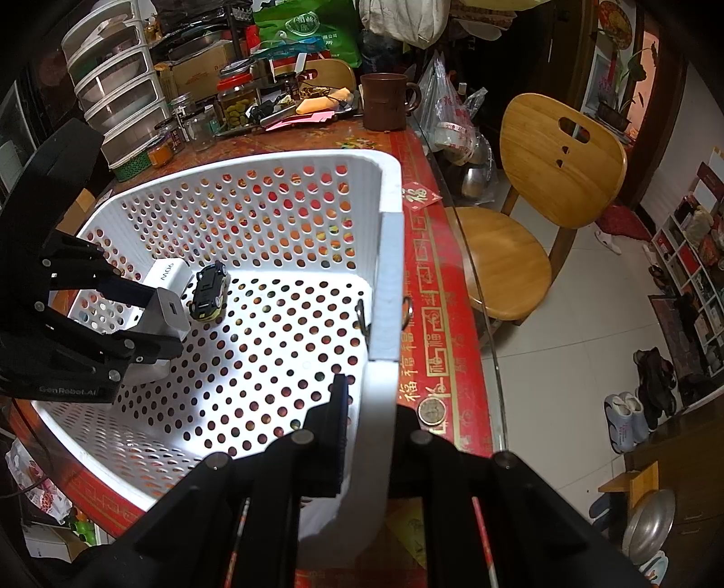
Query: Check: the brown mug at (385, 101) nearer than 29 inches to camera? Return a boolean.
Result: True
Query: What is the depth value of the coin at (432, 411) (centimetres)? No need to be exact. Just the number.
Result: 19
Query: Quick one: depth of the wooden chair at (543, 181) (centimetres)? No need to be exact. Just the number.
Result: 61
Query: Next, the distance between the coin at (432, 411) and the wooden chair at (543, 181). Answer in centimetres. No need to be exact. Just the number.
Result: 78
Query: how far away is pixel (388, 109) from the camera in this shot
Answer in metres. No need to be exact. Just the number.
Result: 0.42
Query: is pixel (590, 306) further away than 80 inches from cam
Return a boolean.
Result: False
